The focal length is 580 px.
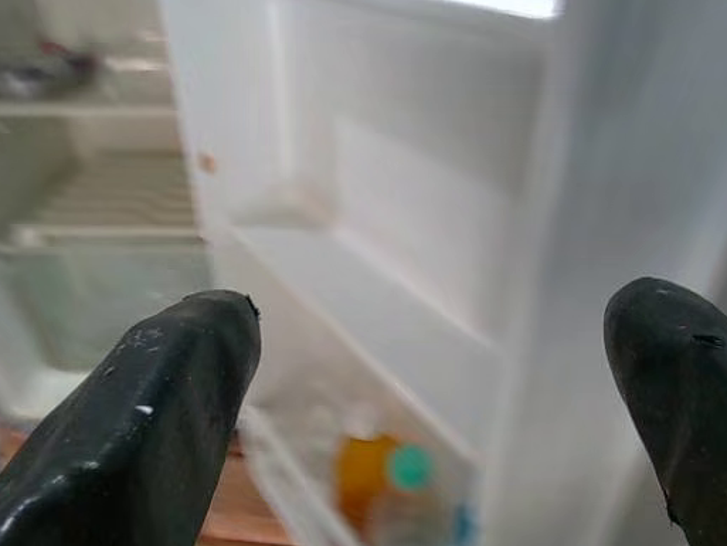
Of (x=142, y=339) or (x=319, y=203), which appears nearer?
(x=142, y=339)

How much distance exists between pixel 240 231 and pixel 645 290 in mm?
442

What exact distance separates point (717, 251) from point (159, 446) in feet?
0.650

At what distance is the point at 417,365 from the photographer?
0.351 meters

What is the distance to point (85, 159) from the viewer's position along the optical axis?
949 millimetres

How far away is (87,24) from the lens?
35.39 inches

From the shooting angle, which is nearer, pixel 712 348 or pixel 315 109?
pixel 712 348

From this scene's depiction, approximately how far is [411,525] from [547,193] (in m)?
0.383

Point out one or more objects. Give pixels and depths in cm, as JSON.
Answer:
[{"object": "orange bottle", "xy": [363, 474], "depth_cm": 50.4}, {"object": "teal cap", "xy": [408, 465], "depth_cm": 43.5}]

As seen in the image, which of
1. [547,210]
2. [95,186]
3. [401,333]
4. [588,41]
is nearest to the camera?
[588,41]

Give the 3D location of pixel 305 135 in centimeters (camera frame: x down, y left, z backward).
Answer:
(-11.3, 4.7, -48.1)

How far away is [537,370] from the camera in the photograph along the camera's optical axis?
20.8 cm

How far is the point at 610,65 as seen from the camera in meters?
0.150

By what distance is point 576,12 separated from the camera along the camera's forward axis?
141 mm

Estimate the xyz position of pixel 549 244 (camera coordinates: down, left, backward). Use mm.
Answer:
(-9, -58, -178)

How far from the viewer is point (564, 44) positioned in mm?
145

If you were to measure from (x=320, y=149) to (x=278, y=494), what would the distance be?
388 mm

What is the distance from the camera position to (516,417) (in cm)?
22.1
